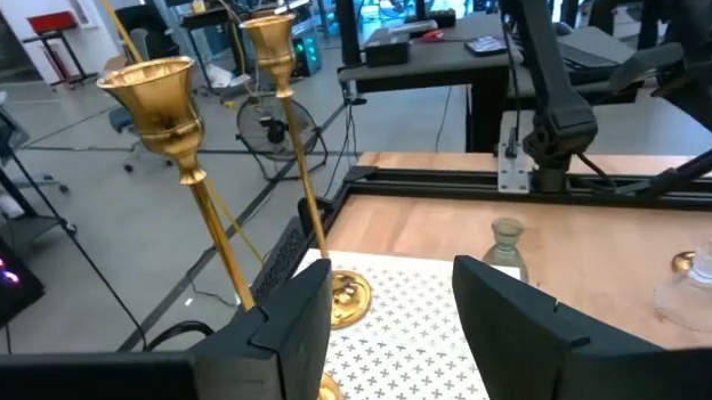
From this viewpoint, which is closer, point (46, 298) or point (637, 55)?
point (637, 55)

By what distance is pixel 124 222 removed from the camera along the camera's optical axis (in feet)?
7.93

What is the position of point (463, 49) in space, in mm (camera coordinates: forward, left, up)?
(972, -283, 396)

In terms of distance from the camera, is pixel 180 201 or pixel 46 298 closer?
pixel 46 298

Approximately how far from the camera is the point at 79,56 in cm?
539.2

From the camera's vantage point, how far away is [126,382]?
36mm

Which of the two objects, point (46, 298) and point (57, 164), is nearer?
point (46, 298)

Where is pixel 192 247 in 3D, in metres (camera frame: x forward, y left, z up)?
(2.083, 0.929, -0.272)

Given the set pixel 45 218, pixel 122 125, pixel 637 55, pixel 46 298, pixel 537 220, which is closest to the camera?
pixel 637 55

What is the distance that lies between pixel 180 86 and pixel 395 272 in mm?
276

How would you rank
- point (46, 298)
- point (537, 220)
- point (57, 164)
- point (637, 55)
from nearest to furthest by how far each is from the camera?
point (637, 55)
point (537, 220)
point (46, 298)
point (57, 164)

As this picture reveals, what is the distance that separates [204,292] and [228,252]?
1791 millimetres

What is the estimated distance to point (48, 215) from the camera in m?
2.41

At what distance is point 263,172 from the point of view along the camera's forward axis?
2.69 m

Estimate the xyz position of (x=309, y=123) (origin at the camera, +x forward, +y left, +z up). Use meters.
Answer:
(2.482, 0.309, 0.511)

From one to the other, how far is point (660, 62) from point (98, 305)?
223.3 cm

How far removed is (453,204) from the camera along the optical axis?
0.66 meters

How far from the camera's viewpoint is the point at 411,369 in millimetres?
275

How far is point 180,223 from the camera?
2.31 metres

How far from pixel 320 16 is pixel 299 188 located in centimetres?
367.6

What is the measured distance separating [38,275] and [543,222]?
2.62 m

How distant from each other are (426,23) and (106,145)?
3598 mm

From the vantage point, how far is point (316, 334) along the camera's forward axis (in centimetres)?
8.3
